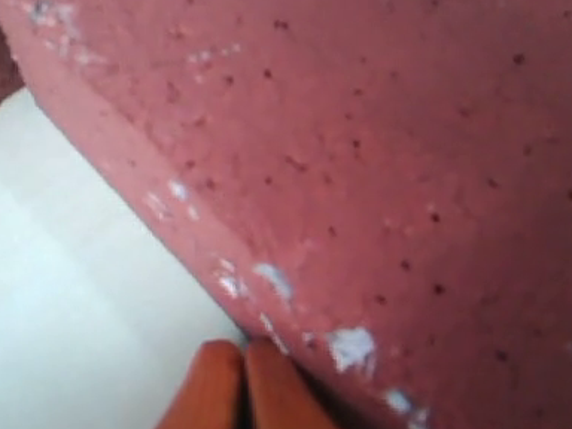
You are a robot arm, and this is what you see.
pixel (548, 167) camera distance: 9.9 cm
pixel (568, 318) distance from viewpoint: 9.2 cm
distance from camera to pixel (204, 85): 10.0 cm
